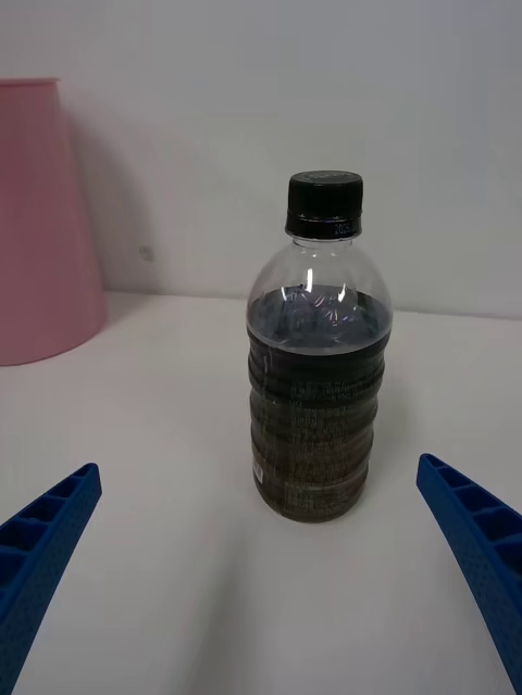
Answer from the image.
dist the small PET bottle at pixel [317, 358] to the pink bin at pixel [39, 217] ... 0.290 m.
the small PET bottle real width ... 0.063 m.
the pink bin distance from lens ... 0.352 m.
